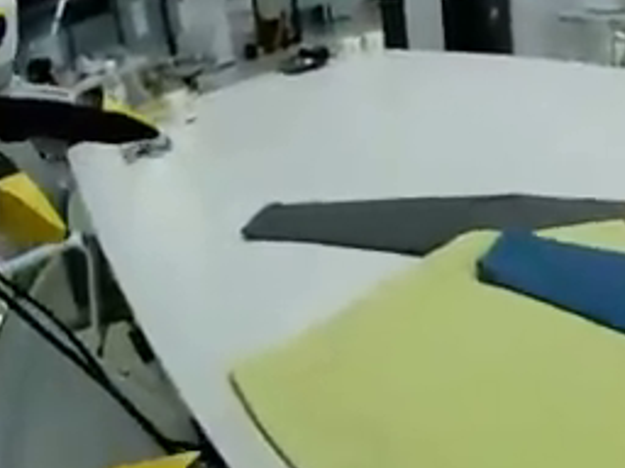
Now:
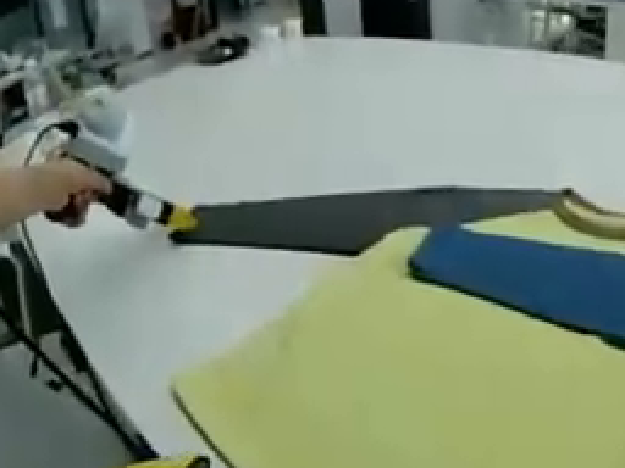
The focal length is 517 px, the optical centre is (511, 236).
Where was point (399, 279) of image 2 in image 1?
[466, 281]
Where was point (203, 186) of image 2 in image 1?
[277, 185]
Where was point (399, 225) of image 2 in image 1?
[470, 229]
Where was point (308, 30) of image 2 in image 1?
[390, 44]
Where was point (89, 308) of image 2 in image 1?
[153, 299]
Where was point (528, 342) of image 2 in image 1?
[591, 347]
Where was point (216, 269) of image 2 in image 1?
[283, 265]
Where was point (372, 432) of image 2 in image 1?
[424, 427]
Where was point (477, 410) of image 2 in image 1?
[533, 412]
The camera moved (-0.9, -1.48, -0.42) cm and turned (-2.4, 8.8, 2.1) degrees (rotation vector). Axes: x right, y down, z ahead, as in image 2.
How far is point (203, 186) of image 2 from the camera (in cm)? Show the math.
Match in image 1: (277, 185)
Lens distortion: too large to triangulate
Estimated depth ≈ 63.6 cm
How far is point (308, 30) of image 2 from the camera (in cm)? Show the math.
Match in image 1: (390, 44)
Lens distortion: too large to triangulate
Estimated depth ≈ 343.0 cm
